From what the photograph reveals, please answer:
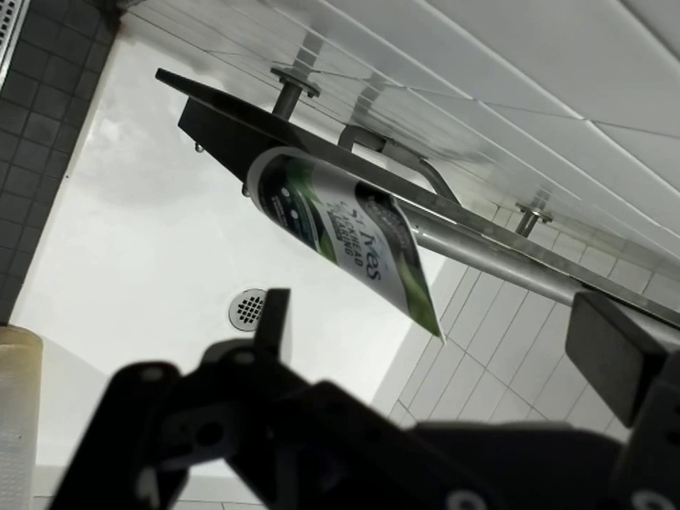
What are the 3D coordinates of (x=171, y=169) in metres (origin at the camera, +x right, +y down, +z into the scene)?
(-0.351, -0.178, 1.077)

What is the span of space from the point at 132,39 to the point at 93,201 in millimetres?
320

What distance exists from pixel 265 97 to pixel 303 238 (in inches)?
33.45

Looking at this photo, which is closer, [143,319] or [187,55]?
[187,55]

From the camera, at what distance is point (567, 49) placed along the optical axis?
16.1 centimetres

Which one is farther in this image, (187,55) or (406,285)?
(187,55)

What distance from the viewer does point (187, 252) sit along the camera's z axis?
1.157m

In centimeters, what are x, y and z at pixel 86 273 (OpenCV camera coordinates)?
(-52.4, 3.7, 106.9)

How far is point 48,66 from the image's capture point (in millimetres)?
921

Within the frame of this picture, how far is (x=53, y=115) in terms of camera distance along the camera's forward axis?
94.8 cm

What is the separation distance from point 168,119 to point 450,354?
0.918m

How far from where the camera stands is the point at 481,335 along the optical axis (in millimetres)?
1332

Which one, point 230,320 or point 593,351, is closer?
point 593,351

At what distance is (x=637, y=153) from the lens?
24.2 cm

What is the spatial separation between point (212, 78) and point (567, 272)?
0.808 metres

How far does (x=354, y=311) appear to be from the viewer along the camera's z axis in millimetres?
1448

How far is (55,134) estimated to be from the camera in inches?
37.74
